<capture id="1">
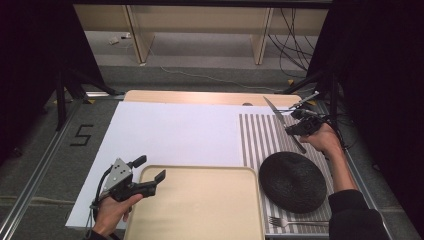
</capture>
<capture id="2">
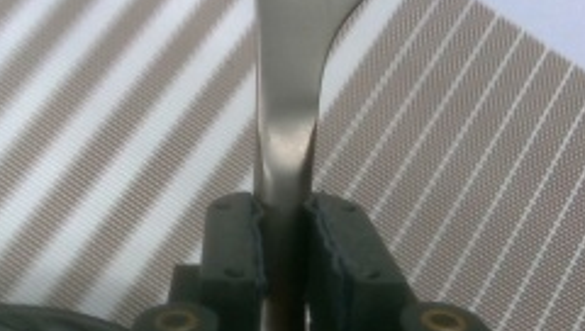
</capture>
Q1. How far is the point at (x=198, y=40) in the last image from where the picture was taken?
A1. About 8.8 in

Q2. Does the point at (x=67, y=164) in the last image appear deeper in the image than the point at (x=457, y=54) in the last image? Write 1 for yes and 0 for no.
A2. 0

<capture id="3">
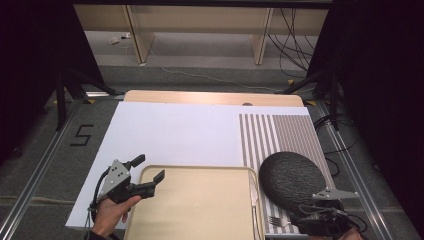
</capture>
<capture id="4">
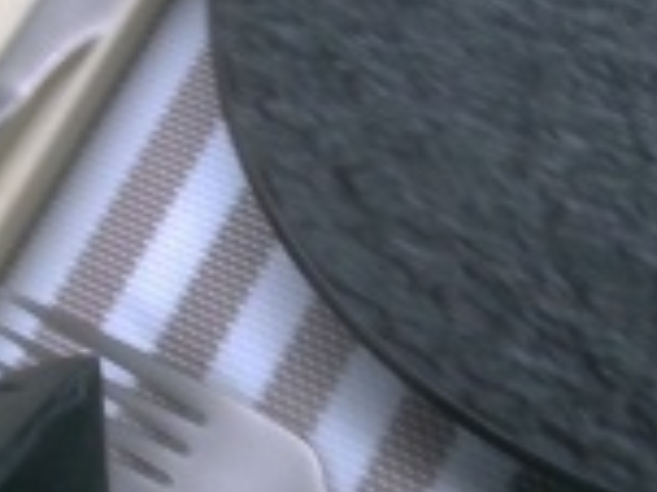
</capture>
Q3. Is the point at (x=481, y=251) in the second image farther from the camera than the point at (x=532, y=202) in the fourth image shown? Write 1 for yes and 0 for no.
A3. 1

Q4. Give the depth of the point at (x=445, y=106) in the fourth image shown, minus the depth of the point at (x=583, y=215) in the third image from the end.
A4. -2.8 in

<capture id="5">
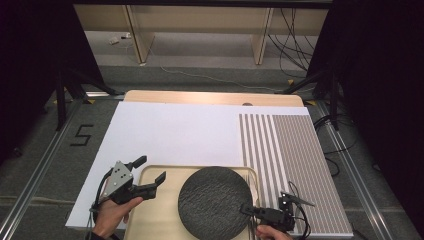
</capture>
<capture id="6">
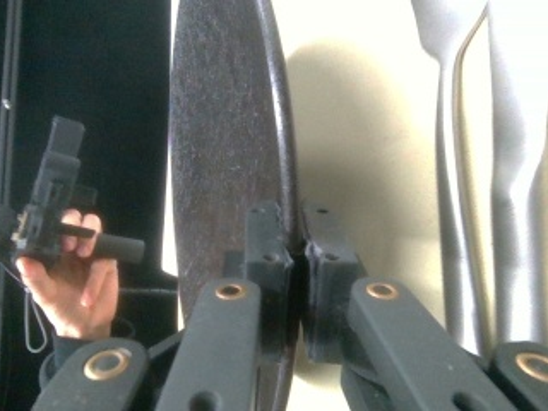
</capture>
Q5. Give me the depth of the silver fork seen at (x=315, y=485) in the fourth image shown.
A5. About 6.1 in

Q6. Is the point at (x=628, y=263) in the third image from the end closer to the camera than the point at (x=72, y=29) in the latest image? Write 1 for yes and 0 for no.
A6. 1

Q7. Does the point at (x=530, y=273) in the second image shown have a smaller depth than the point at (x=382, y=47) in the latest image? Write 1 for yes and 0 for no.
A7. 0

